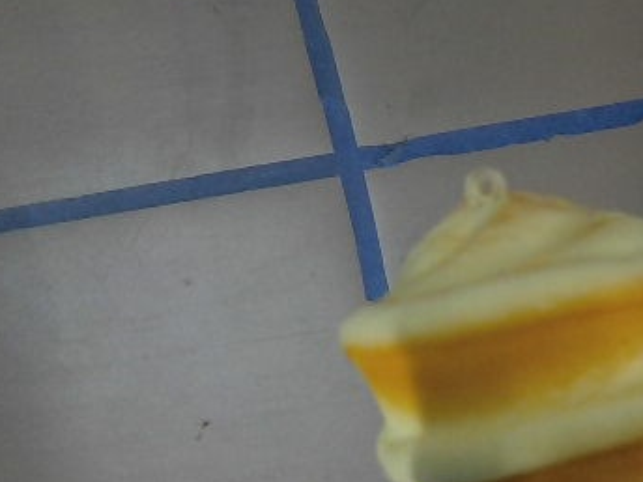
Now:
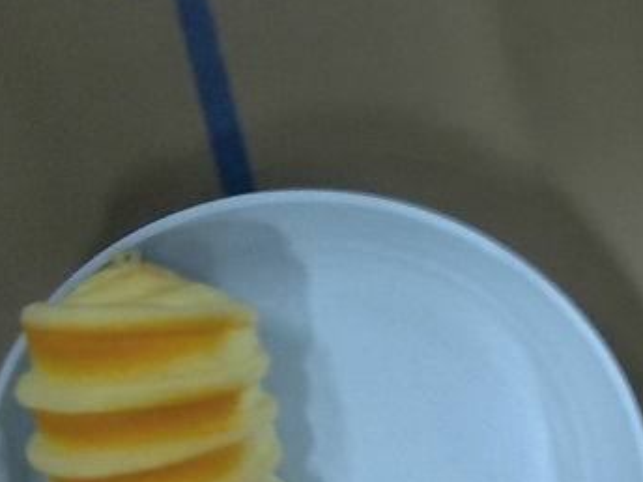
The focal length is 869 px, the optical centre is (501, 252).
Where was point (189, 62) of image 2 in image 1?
out of view
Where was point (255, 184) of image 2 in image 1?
out of view
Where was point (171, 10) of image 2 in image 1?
out of view
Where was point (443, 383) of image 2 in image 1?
out of view
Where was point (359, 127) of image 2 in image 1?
out of view
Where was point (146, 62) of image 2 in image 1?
out of view
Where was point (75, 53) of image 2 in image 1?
out of view
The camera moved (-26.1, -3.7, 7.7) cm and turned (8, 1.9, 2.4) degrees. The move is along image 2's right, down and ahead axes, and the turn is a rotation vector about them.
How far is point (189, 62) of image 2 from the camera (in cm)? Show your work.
Match in image 1: out of view, so can't triangulate
Depth ≈ 25.3 cm
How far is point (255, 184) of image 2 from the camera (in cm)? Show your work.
Match in image 1: out of view, so can't triangulate
Depth ≈ 26.1 cm
